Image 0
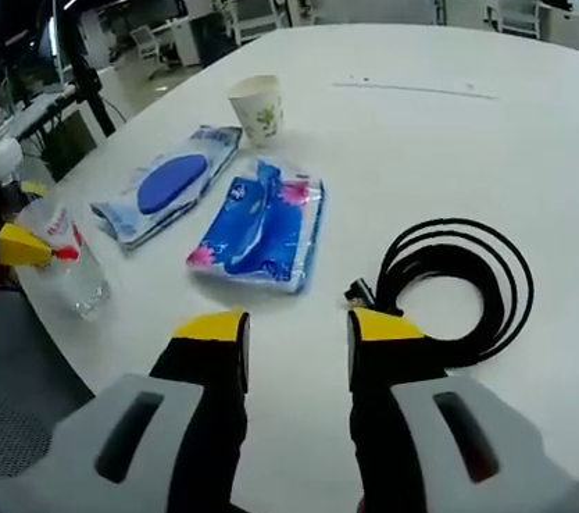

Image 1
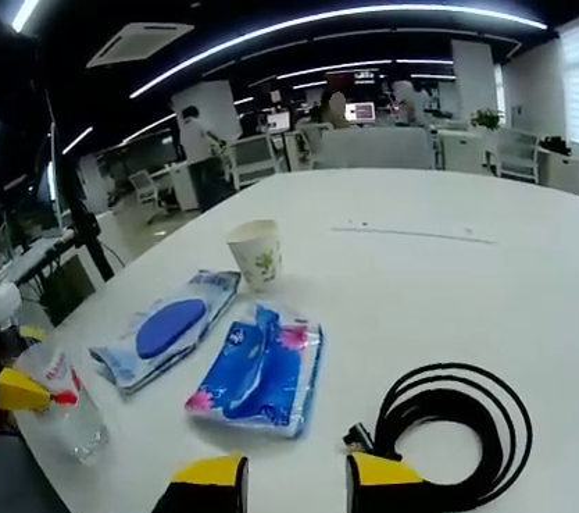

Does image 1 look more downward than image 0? no
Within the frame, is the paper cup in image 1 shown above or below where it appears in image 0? below
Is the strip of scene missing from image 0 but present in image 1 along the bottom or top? top
